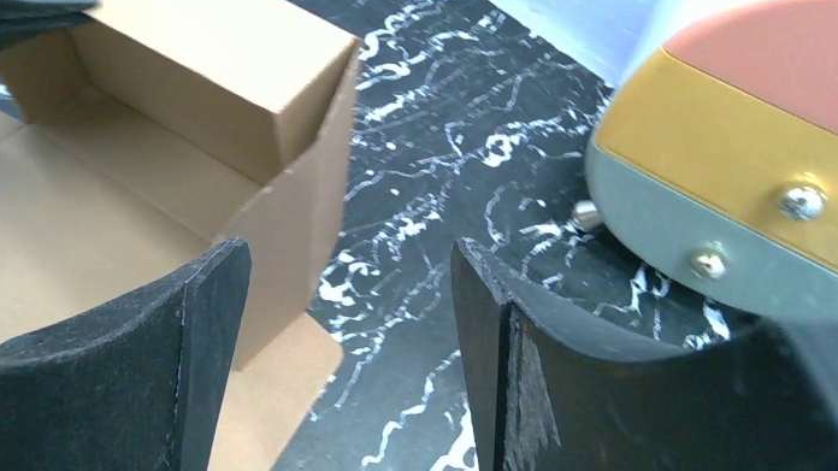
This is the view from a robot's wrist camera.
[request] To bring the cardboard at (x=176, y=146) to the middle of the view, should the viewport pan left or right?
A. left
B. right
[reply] A
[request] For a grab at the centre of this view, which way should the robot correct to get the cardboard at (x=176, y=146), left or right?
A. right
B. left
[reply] B
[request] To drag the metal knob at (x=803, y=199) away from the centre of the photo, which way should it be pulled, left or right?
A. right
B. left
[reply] A
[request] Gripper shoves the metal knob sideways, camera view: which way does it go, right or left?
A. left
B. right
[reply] B
